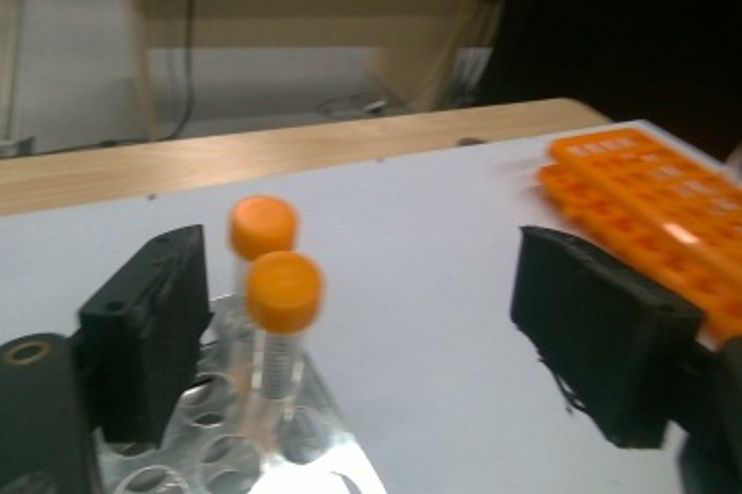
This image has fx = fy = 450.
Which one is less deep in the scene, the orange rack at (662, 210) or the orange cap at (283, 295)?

the orange cap

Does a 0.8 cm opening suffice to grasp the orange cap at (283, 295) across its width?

no

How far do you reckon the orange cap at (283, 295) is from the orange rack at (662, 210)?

around 33.5 cm

